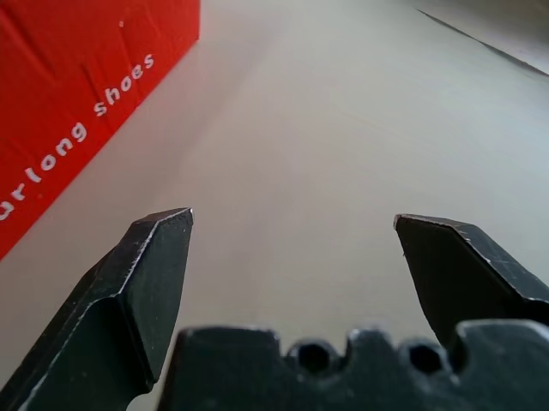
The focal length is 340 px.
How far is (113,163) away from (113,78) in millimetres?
37

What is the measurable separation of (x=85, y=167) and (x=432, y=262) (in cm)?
14.4

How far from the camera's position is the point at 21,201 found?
0.420 feet

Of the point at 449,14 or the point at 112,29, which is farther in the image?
the point at 449,14

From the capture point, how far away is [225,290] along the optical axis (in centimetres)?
12.9

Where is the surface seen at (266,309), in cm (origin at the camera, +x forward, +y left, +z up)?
(12.9, 0.1, -4.0)

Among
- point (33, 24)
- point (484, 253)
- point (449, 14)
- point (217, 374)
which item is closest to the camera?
point (217, 374)

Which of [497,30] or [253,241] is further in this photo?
[497,30]

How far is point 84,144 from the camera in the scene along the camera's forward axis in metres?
0.145

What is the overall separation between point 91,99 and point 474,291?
145 mm

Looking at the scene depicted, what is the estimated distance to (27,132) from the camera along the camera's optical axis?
11.4 cm

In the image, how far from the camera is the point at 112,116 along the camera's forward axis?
15.4 centimetres

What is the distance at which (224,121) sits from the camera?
0.561 feet

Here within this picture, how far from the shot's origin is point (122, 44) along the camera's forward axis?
0.136 meters

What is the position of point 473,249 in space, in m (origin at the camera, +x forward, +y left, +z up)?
(0.068, -0.041, -0.009)

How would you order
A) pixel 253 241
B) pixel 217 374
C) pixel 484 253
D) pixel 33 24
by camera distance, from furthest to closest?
pixel 253 241, pixel 33 24, pixel 484 253, pixel 217 374

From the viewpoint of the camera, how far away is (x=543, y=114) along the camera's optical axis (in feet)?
0.696

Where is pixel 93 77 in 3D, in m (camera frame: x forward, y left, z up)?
(0.130, 0.068, 0.050)

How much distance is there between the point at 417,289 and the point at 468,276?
25mm

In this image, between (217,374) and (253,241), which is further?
(253,241)

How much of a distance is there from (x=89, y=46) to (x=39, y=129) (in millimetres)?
35

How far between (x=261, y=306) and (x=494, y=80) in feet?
0.691

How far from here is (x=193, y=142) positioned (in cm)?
16.3
